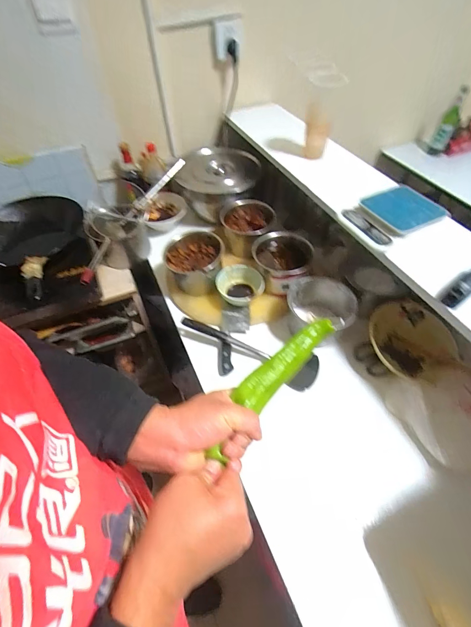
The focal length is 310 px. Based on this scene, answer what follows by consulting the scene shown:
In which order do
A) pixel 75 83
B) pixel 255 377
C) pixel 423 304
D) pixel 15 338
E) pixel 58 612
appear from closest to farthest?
1. pixel 58 612
2. pixel 15 338
3. pixel 255 377
4. pixel 423 304
5. pixel 75 83

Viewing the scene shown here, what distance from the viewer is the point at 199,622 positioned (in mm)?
1058

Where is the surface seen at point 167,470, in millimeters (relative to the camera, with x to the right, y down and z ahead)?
(-69, 160, 316)

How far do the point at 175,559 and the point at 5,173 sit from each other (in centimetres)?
99.1

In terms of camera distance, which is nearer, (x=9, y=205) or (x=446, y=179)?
(x=9, y=205)

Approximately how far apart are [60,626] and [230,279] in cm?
70.6

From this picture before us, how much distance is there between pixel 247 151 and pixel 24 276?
2.356 feet

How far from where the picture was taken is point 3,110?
0.851m

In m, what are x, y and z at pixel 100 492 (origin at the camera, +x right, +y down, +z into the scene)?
(-0.114, 0.151, 0.263)

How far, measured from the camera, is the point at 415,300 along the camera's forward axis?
2.285 ft

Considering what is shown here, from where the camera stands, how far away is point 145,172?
103.6cm

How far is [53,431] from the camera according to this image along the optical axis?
10.80 inches

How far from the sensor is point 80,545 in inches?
8.76

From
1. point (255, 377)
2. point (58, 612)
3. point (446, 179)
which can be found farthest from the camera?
point (446, 179)

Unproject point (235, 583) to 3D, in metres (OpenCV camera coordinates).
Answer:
(0.001, 0.946, 1.092)

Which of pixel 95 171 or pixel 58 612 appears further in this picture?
pixel 95 171

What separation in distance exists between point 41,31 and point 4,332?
0.849 meters

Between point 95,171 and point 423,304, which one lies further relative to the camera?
point 95,171

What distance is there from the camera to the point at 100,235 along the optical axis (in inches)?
32.89

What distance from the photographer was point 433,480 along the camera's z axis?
1.840 feet

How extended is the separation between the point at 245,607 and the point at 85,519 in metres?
1.186

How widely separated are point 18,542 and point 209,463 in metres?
0.181

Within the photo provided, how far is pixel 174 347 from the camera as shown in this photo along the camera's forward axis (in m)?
1.221
